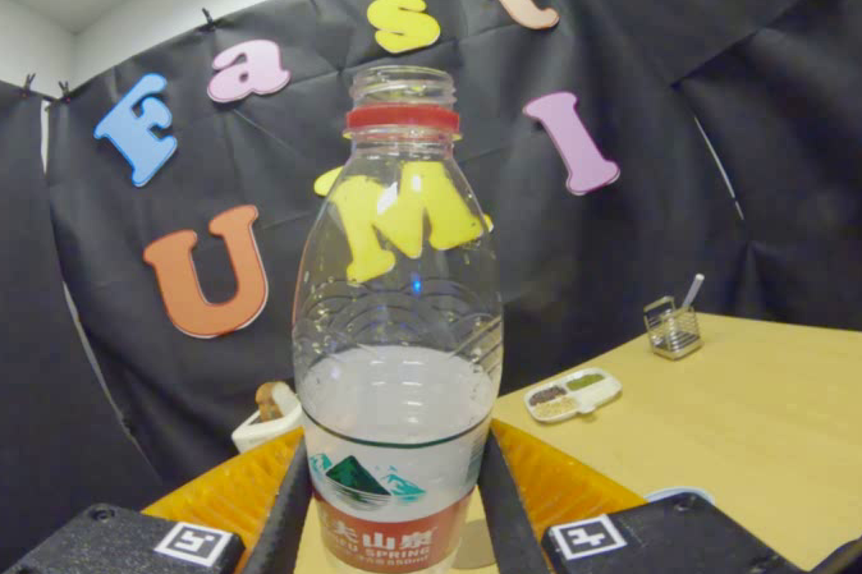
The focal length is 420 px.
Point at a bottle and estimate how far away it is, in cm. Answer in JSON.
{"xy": [397, 340], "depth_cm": 10.2}
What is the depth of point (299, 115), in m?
0.99
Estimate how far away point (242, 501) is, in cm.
9.3
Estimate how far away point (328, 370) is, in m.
0.11
